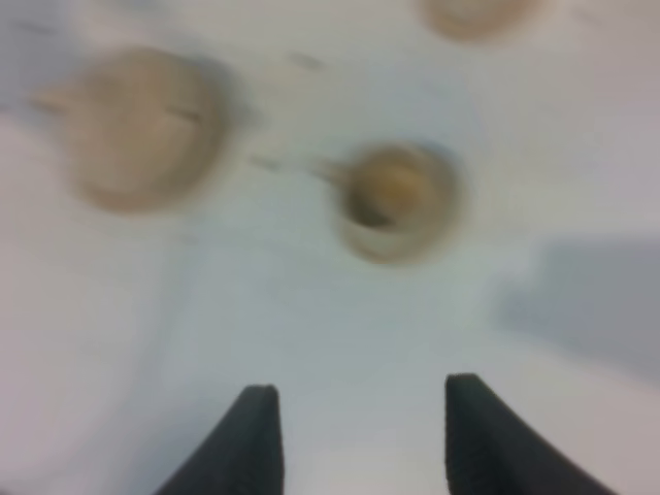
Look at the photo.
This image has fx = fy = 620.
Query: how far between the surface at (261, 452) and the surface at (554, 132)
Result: Roughly 249 mm in a straight line.
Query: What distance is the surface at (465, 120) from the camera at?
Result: Somewhere near 310 mm.
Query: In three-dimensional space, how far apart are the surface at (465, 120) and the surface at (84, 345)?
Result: approx 232 mm
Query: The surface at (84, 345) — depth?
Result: 336 mm or so.
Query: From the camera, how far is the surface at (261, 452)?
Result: Estimated at 97 mm.
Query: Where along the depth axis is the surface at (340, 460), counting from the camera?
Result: Looks like 294 mm.
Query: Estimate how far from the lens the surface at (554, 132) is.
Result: About 298 mm from the camera.
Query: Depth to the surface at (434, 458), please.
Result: Maybe 282 mm.
